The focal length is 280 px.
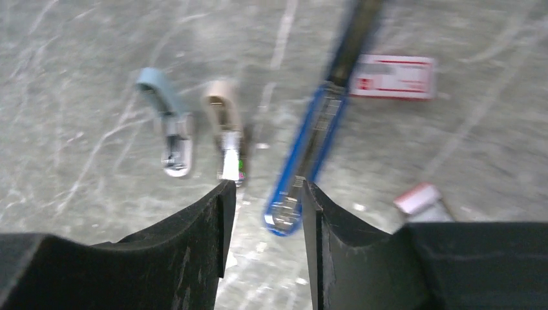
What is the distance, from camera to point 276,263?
284 mm

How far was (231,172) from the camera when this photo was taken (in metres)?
0.269

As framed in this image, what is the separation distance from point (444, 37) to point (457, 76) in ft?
0.127

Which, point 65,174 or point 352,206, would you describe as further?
point 65,174

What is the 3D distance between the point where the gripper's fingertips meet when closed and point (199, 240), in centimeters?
6.0

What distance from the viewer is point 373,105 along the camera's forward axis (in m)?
0.268

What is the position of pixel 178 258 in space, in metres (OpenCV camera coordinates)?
(-0.027, 0.028, 0.075)

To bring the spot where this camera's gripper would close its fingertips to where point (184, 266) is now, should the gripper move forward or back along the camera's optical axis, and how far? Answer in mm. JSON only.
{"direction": "back", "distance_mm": 69}

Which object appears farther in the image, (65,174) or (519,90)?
(65,174)

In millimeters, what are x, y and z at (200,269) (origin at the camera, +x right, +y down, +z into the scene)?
(-27, 39, 95)

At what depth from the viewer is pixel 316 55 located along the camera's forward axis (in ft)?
0.894

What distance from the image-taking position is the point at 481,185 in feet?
0.847

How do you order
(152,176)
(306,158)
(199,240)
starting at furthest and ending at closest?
(152,176), (306,158), (199,240)

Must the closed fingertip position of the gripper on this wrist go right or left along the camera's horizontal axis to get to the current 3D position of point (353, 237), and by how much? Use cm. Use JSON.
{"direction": "right", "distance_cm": 2.5}

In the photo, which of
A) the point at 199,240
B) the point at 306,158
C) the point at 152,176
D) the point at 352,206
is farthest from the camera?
the point at 152,176

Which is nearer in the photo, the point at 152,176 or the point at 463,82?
the point at 463,82

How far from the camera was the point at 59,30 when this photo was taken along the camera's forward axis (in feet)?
1.002

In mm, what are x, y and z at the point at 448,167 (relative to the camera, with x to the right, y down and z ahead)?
(159, 13, 261)

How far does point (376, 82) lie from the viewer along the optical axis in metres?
0.252

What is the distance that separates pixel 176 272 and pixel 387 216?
0.782 feet

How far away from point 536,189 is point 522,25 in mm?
149

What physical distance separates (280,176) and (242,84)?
3.95 inches

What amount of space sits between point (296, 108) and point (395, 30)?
0.389ft

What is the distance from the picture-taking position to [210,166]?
289 millimetres

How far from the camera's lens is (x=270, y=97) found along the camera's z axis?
11.01 inches

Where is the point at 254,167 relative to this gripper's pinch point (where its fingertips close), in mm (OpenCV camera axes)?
(-19, -5, 135)

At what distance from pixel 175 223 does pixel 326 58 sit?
0.229 meters
